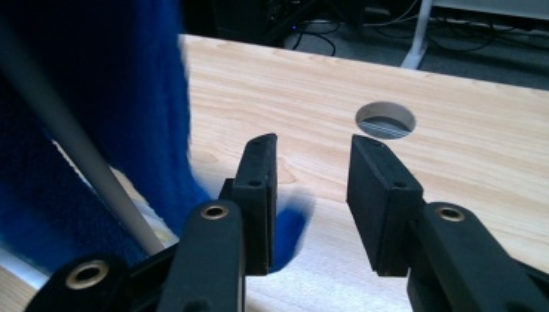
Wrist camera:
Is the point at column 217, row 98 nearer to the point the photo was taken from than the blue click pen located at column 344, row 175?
I don't see the blue click pen anywhere in the frame.

is there a white rod here
Yes

